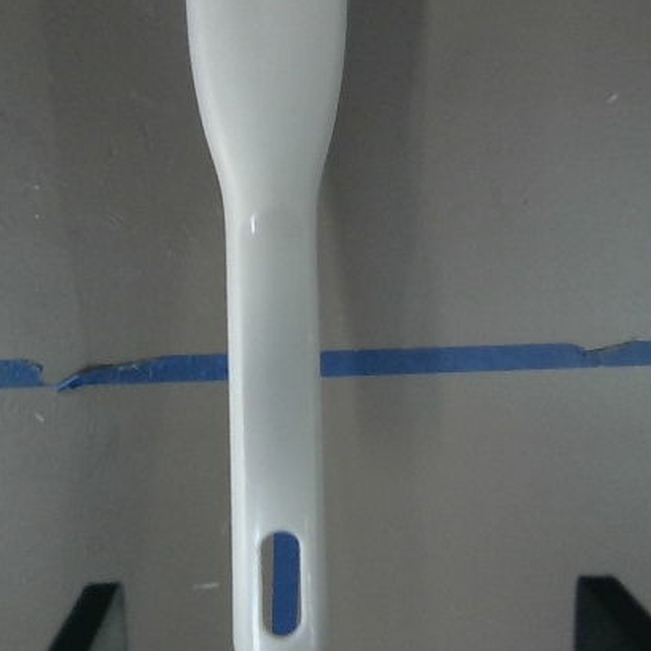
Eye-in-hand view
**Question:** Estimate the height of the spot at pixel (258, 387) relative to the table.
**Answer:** approx. 65 mm

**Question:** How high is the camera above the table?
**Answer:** approx. 237 mm

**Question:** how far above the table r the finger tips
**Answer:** approx. 105 mm

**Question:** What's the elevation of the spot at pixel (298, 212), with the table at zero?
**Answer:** approx. 52 mm

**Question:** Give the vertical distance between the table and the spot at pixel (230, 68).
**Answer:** approx. 50 mm

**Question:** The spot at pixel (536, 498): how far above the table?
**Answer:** approx. 0 mm

